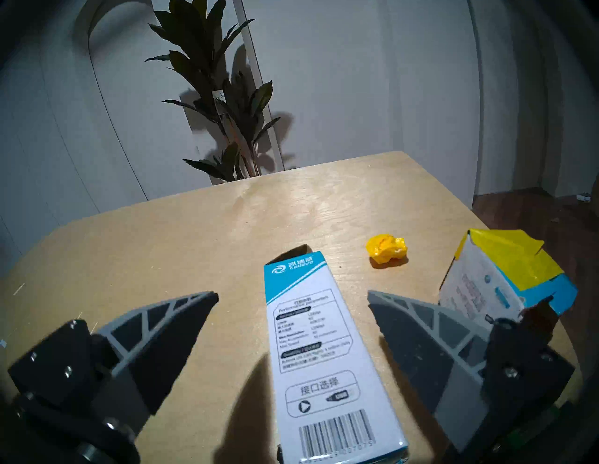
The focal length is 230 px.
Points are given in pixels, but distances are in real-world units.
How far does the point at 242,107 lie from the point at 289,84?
38.0 centimetres

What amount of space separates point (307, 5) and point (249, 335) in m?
1.71

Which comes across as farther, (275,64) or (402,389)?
(275,64)

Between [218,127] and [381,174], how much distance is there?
4.359 feet

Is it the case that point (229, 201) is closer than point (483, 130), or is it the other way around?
point (229, 201)

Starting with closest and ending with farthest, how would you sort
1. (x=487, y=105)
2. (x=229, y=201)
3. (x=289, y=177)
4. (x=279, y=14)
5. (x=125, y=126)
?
(x=229, y=201) < (x=289, y=177) < (x=279, y=14) < (x=487, y=105) < (x=125, y=126)

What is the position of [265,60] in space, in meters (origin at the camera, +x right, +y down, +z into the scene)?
(-0.182, -1.069, 1.321)

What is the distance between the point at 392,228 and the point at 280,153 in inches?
59.22

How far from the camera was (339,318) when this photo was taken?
11.5 centimetres

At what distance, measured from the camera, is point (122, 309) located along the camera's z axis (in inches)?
9.10

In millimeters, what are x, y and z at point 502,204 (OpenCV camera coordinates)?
(1497, -189, 1414)

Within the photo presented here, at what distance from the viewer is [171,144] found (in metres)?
1.65

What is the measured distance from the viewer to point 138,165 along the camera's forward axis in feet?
5.80

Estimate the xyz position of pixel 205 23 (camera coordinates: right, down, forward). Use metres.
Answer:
(-0.417, -0.977, 0.894)

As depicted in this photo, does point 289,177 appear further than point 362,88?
No

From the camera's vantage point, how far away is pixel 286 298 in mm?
136

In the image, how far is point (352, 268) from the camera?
0.680ft

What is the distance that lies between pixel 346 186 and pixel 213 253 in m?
0.23

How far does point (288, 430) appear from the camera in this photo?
0.08m

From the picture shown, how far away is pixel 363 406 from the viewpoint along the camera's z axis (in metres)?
0.08

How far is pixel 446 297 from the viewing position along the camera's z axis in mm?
137

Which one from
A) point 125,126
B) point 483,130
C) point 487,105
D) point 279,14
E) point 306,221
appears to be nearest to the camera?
point 306,221

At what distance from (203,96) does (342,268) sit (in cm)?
126.1
